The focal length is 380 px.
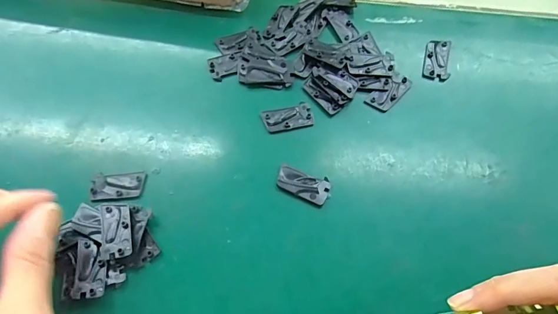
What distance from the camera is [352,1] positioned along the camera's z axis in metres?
0.296

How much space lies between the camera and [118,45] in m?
0.289

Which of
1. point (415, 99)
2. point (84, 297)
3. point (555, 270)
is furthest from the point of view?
point (415, 99)

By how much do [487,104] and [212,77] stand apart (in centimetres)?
19.4

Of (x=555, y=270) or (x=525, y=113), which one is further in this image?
(x=525, y=113)

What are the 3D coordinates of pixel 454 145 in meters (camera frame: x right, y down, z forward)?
(0.116, -0.008, 0.254)

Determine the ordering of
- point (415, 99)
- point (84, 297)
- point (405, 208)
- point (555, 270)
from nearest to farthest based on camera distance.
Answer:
1. point (555, 270)
2. point (84, 297)
3. point (405, 208)
4. point (415, 99)

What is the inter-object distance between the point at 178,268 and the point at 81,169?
91mm

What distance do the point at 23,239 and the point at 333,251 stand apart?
0.162m

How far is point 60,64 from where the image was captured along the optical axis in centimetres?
28.2

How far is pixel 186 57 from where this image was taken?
281 mm

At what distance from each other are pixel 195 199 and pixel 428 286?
0.148 m

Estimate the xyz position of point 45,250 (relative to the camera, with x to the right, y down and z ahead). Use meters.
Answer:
(-0.114, 0.046, 0.187)

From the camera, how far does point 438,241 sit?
234 millimetres

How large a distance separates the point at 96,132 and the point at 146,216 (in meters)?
0.074

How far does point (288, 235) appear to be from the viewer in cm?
23.1

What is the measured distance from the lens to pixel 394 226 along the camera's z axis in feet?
0.777

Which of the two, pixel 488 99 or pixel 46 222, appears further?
pixel 488 99

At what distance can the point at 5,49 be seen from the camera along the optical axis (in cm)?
28.6

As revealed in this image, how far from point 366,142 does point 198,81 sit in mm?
126

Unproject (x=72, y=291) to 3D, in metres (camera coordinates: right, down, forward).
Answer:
(-0.112, 0.073, 0.207)

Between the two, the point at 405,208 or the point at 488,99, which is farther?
the point at 488,99

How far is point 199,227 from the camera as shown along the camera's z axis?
23.3 centimetres
